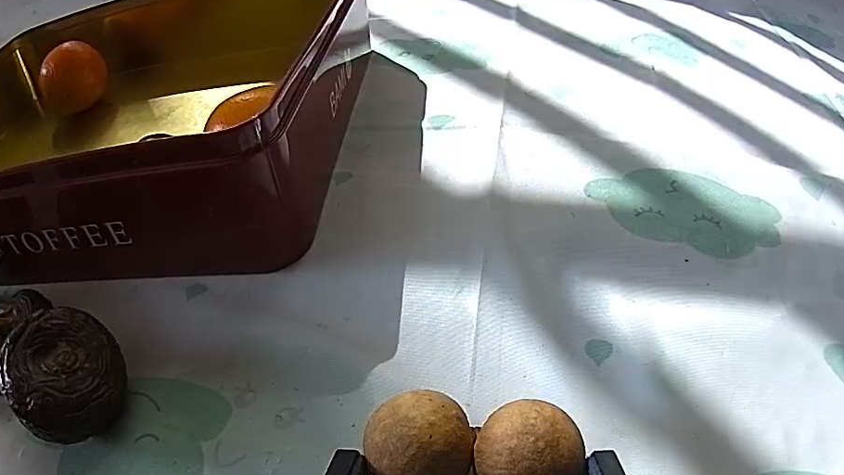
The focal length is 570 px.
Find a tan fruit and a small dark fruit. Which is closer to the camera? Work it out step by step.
Tan fruit: at (530, 446), depth ≈ 11.0 cm
Small dark fruit: at (20, 304), depth ≈ 13.7 cm
Depths: 11.0 < 13.7
Closer: tan fruit
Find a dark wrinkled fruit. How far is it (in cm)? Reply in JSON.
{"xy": [61, 371], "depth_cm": 12.0}
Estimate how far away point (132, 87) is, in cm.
26.3
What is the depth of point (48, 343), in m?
0.122
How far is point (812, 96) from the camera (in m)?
0.255
